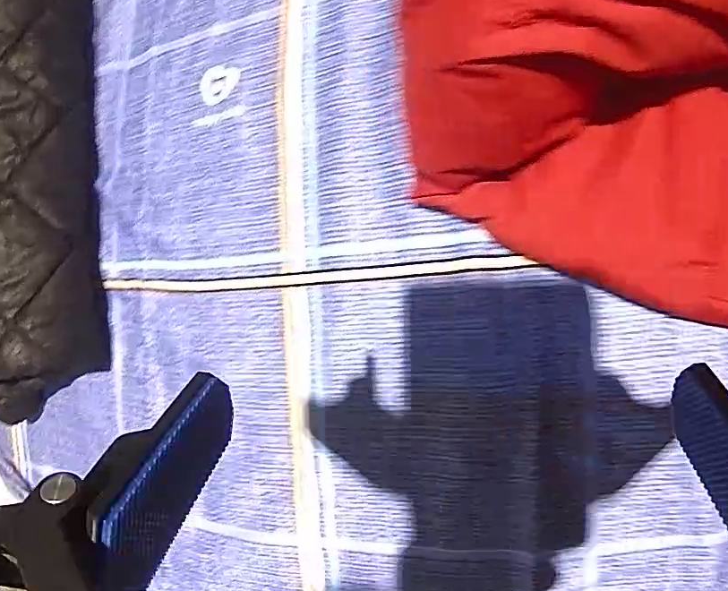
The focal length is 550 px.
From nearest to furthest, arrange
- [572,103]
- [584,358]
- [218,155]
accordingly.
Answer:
[572,103] → [584,358] → [218,155]

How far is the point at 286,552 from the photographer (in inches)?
12.16

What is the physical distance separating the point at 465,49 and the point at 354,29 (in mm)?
127

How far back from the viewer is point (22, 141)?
0.313 m

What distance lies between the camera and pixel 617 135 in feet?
0.695

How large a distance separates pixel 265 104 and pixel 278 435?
7.48 inches

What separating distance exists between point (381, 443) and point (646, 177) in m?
0.185

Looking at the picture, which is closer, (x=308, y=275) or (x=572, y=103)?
(x=572, y=103)

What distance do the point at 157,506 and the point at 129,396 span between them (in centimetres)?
28.1

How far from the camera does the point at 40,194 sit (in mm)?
319

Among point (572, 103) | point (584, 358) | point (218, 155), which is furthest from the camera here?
point (218, 155)

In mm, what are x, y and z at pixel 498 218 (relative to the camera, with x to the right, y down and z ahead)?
(61, -35, 243)

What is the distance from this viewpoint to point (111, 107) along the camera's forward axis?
358 mm

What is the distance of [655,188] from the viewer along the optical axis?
0.206m

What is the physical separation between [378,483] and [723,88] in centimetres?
26.0

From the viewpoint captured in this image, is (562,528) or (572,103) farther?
(562,528)

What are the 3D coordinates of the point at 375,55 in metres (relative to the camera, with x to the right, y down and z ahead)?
(0.004, -0.129, 0.279)

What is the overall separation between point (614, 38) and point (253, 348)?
0.243m

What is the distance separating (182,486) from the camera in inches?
4.19

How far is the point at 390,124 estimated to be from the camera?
0.278m

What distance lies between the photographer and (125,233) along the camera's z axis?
1.155 feet

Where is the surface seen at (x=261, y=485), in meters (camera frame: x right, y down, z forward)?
(-0.063, 0.114, 0.313)
